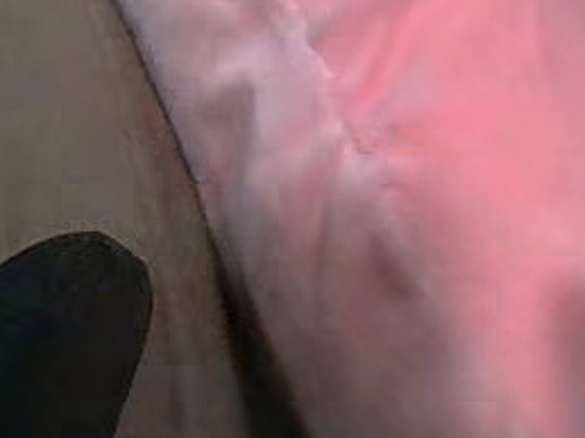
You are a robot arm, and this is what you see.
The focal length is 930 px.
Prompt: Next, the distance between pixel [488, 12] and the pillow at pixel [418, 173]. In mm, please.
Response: About 47 mm.

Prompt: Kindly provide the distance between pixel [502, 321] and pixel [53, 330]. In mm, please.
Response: About 118 mm.

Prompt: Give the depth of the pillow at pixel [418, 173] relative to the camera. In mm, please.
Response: About 188 mm.

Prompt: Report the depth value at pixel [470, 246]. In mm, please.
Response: About 185 mm.

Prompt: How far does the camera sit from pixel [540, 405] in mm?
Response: About 177 mm.

